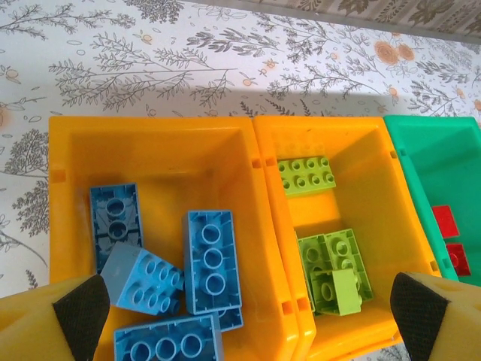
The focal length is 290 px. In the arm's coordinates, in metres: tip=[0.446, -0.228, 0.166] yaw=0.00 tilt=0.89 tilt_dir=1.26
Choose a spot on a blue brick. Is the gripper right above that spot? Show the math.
Blue brick: pixel (213, 289)
Going straight down, the gripper lands at: (192, 294)
Gap right in the picture ~ 0.013 m
Gap up in the picture ~ 0.002 m
Picture right, in the arm's axes = (cos(yaw), sin(yaw)) = (cos(0.00), sin(0.00)) = (1.000, 0.000)
Picture up, in the arm's axes = (-sin(yaw), cos(yaw)) = (0.000, 1.000)
Move = gap right * picture right + gap up * picture up = 0.013 * (1.000, 0.000) + 0.002 * (0.000, 1.000) = (0.013, 0.002) m
Target = tip + move = (0.446, -0.228) + (0.013, 0.002) = (0.459, -0.226) m
Length of the move = sqrt(0.013**2 + 0.002**2) = 0.013 m
Lined up (within 0.02 m)? 0.013 < 0.02, so yes
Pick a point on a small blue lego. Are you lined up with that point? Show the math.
Small blue lego: pixel (144, 283)
Going straight down, the gripper lands at: (192, 294)
Gap right in the picture ~ -0.029 m
Gap up in the picture ~ 0.005 m
Picture right, in the arm's axes = (cos(yaw), sin(yaw)) = (cos(0.00), sin(0.00)) = (1.000, 0.000)
Picture up, in the arm's axes = (-sin(yaw), cos(yaw)) = (0.000, 1.000)
Move = gap right * picture right + gap up * picture up = -0.029 * (1.000, 0.000) + 0.005 * (0.000, 1.000) = (-0.029, 0.005) m
Target = tip + move = (0.446, -0.228) + (-0.029, 0.005) = (0.417, -0.223) m
Length of the move = sqrt((-0.029)**2 + 0.005**2) = 0.029 m
Lined up (within 0.02 m)? 0.029 >= 0.02, so no
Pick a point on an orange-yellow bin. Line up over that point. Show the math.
Orange-yellow bin: pixel (370, 202)
Going straight down, the gripper lands at: (192, 294)
Gap right in the picture ~ 0.148 m
Gap up in the picture ~ 0.072 m
Picture right, in the arm's axes = (cos(yaw), sin(yaw)) = (cos(0.00), sin(0.00)) = (1.000, 0.000)
Picture up, in the arm's axes = (-sin(yaw), cos(yaw)) = (0.000, 1.000)
Move = gap right * picture right + gap up * picture up = 0.148 * (1.000, 0.000) + 0.072 * (0.000, 1.000) = (0.148, 0.072) m
Target = tip + move = (0.446, -0.228) + (0.148, 0.072) = (0.594, -0.156) m
Length of the move = sqrt(0.148**2 + 0.072**2) = 0.165 m
Lined up before moving (within 0.02 m)? 0.165 >= 0.02, so no
